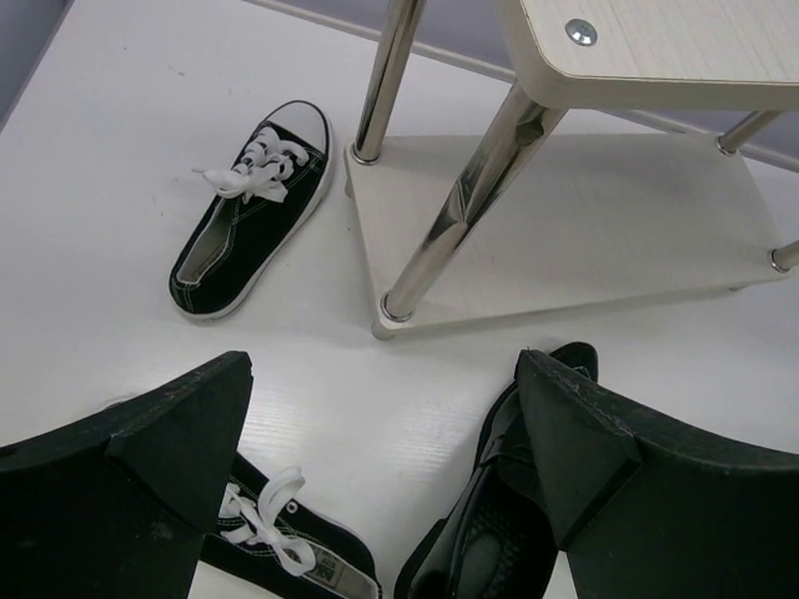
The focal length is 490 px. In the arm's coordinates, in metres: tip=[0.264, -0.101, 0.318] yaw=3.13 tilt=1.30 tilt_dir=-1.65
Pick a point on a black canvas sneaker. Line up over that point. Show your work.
Black canvas sneaker: pixel (276, 184)
Spot straight below the gripper: (311, 461)
Gap right in the picture ≈ -0.053 m
Gap up in the picture ≈ 0.233 m
Picture right, in the arm's axes = (cos(yaw), sin(yaw)) = (cos(3.13), sin(3.13)) = (-1.000, 0.012)
Picture up, in the arm's axes = (-sin(yaw), cos(yaw)) = (-0.012, -1.000)
Move = gap right × picture right + gap up × picture up = -0.053 × (-1.000, 0.012) + 0.233 × (-0.012, -1.000) = (0.050, -0.234) m
New position = tip + move = (0.264, -0.101) + (0.050, -0.234) = (0.314, -0.335) m
Distance to move = √(0.050² + (-0.234)²) = 0.239 m
Already lined up (within 0.02 m)? 0.239 ≥ 0.02, so no
